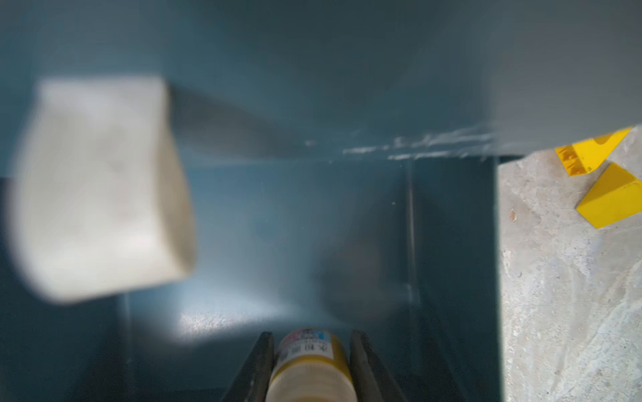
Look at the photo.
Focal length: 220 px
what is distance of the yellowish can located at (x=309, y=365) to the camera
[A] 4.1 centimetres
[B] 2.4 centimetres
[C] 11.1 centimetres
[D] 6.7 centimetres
[D]
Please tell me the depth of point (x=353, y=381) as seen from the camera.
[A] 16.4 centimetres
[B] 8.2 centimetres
[B]
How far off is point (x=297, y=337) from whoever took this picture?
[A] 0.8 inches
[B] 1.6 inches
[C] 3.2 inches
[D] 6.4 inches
[C]
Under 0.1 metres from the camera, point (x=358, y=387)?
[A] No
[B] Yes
[B]
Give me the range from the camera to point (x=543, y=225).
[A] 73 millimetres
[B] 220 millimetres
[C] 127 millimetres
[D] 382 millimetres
[B]
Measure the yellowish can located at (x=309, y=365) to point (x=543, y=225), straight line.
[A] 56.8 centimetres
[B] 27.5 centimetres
[B]
